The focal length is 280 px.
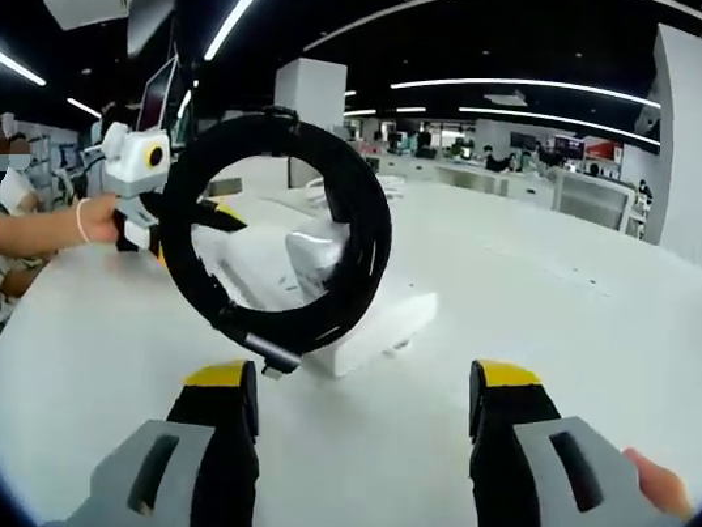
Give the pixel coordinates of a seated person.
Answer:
(0, 259)

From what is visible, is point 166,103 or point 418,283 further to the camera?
point 166,103

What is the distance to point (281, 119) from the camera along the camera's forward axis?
0.097 m

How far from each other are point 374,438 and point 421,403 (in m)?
0.035

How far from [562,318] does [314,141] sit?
24.5cm

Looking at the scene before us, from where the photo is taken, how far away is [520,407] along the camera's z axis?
6.9 centimetres

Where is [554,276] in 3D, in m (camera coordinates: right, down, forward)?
(0.244, 0.020, 0.267)

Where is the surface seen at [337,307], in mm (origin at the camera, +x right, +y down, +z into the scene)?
(-6, 19, 114)

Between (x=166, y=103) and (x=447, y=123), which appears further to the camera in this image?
(x=447, y=123)

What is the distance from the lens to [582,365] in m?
0.138

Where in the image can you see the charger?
[314, 255]

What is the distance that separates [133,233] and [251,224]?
0.208 metres

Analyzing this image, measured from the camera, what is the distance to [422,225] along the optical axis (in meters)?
0.430

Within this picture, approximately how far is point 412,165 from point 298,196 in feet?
7.912

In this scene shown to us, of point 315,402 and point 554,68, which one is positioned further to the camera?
point 554,68

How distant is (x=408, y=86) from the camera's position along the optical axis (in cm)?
418.2

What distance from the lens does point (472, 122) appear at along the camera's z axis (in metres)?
4.156

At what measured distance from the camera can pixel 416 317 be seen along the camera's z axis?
0.176m

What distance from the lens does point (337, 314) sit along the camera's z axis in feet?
0.373
